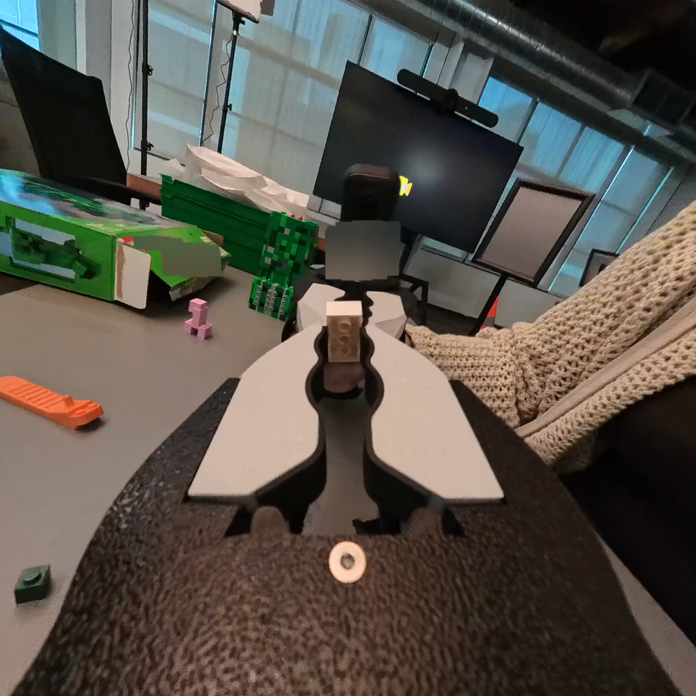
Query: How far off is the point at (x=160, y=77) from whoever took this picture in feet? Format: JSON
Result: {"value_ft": 10.9}
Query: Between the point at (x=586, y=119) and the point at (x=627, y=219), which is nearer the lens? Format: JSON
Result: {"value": "point at (x=586, y=119)"}
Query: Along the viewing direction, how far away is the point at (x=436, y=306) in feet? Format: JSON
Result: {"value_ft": 14.7}
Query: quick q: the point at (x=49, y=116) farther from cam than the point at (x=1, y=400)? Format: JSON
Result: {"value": true}
